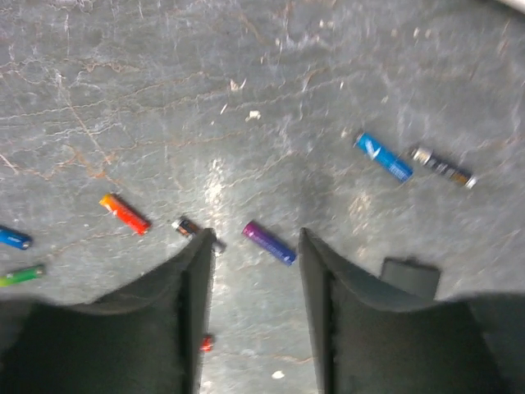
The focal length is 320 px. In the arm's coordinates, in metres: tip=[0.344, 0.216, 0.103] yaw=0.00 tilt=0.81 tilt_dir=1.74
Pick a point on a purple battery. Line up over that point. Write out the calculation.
Purple battery: pixel (254, 231)
Spot straight below the gripper: (278, 211)
Offset right in the picture ≈ -0.017 m
Offset up in the picture ≈ -0.015 m
Picture right, in the arm's axes = (cos(yaw), sin(yaw)) = (cos(0.00), sin(0.00)) = (1.000, 0.000)
Picture up, in the arm's axes = (-sin(yaw), cos(yaw)) = (0.000, 1.000)
Move = offset right × picture right + offset up × picture up = -0.017 × (1.000, 0.000) + (-0.015) × (0.000, 1.000) = (-0.017, -0.015) m
Goal = tip + move = (0.344, 0.216) + (-0.017, -0.015) = (0.327, 0.201) m
Distance to move = √((-0.017)² + (-0.015)²) = 0.023 m
Lined up to begin with (within 0.02 m)? 0.023 ≥ 0.02, so no
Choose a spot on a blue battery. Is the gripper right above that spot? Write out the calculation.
Blue battery: pixel (374, 149)
Spot straight below the gripper: (278, 211)
Offset right in the picture ≈ 0.065 m
Offset up in the picture ≈ 0.043 m
Picture right, in the arm's axes = (cos(yaw), sin(yaw)) = (cos(0.00), sin(0.00)) = (1.000, 0.000)
Picture up, in the arm's axes = (-sin(yaw), cos(yaw)) = (0.000, 1.000)
Move = offset right × picture right + offset up × picture up = 0.065 × (1.000, 0.000) + 0.043 × (0.000, 1.000) = (0.065, 0.043) m
Goal = tip + move = (0.344, 0.216) + (0.065, 0.043) = (0.409, 0.259) m
Distance to move = √(0.065² + 0.043²) = 0.078 m
Lined up (within 0.02 m)? 0.078 ≥ 0.02, so no
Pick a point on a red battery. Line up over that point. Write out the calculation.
Red battery: pixel (117, 207)
Spot straight below the gripper: (278, 211)
Offset right in the picture ≈ -0.124 m
Offset up in the picture ≈ 0.003 m
Picture right, in the arm's axes = (cos(yaw), sin(yaw)) = (cos(0.00), sin(0.00)) = (1.000, 0.000)
Picture up, in the arm's axes = (-sin(yaw), cos(yaw)) = (0.000, 1.000)
Move = offset right × picture right + offset up × picture up = -0.124 × (1.000, 0.000) + 0.003 × (0.000, 1.000) = (-0.124, 0.003) m
Goal = tip + move = (0.344, 0.216) + (-0.124, 0.003) = (0.220, 0.219) m
Distance to move = √((-0.124)² + 0.003²) = 0.124 m
Lined up to begin with (within 0.02 m)? 0.124 ≥ 0.02, so no
